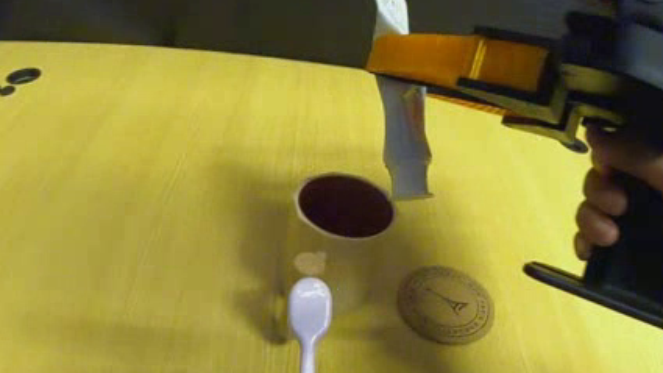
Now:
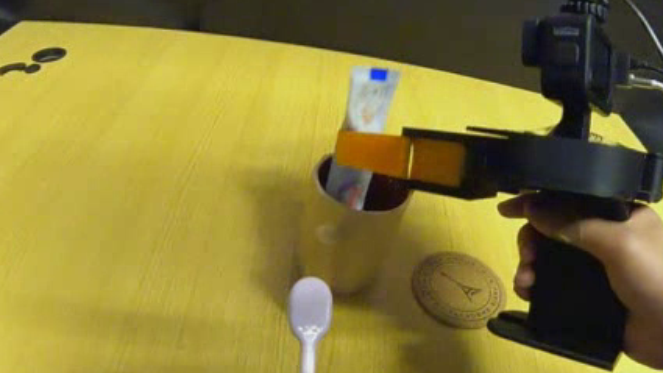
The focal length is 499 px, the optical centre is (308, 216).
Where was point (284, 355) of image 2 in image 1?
[277, 364]
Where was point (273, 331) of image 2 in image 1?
[264, 341]
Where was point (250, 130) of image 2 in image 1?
[229, 144]
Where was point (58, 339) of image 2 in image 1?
[46, 362]
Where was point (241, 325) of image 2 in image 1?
[230, 335]
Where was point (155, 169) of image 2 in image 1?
[135, 186]
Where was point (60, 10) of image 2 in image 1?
[33, 29]
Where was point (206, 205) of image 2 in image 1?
[188, 221]
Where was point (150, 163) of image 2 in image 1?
[130, 180]
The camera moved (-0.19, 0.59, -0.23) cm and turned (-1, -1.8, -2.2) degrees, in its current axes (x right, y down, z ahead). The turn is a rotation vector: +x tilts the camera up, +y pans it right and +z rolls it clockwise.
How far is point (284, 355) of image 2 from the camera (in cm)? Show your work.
Same point in image 1: (277, 364)
Lens distortion: too large to triangulate
Depth by eye ≈ 35.4 cm
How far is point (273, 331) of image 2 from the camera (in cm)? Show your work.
Same point in image 1: (264, 341)
Lens distortion: too large to triangulate
Depth by eye ≈ 36.9 cm
